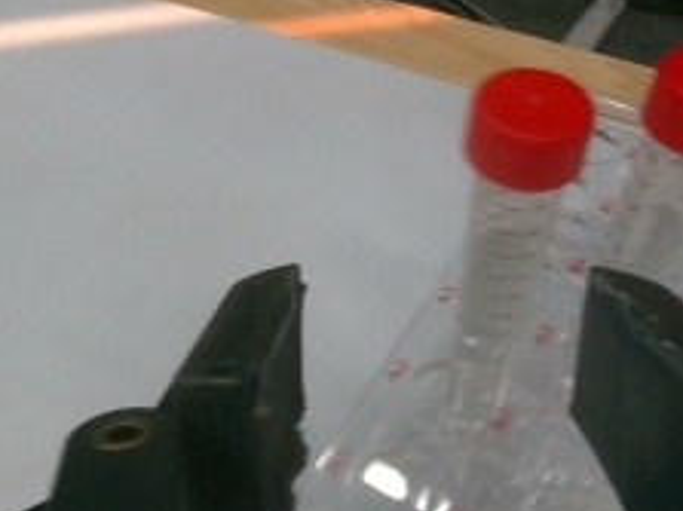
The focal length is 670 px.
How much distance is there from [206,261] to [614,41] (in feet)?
4.991

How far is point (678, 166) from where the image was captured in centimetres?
11.9

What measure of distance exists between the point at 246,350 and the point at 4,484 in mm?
166

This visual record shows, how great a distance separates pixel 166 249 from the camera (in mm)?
265

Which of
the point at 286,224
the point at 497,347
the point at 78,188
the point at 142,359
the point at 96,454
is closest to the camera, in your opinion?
the point at 96,454

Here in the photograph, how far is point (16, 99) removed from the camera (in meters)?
0.338

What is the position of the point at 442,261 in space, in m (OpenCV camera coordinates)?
(0.039, 0.002, 0.255)

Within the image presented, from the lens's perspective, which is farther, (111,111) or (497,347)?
(111,111)

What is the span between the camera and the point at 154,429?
6.9cm

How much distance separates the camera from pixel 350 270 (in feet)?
0.834

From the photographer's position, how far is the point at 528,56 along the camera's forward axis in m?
0.387

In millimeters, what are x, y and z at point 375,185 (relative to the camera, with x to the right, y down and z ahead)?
(15, -30, 287)

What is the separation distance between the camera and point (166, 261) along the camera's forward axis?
0.857 ft

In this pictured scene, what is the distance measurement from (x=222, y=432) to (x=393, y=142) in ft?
0.810

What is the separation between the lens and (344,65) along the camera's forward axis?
1.144 ft

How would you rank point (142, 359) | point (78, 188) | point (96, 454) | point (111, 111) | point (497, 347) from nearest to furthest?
point (96, 454), point (497, 347), point (142, 359), point (78, 188), point (111, 111)

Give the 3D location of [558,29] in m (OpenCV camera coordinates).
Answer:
(0.517, -0.537, 1.573)

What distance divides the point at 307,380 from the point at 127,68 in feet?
0.704

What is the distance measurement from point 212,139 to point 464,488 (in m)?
0.225

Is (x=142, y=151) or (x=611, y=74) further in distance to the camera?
(x=611, y=74)

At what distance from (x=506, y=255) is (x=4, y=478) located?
0.168 m

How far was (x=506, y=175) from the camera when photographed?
109mm

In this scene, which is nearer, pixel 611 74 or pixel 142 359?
pixel 142 359
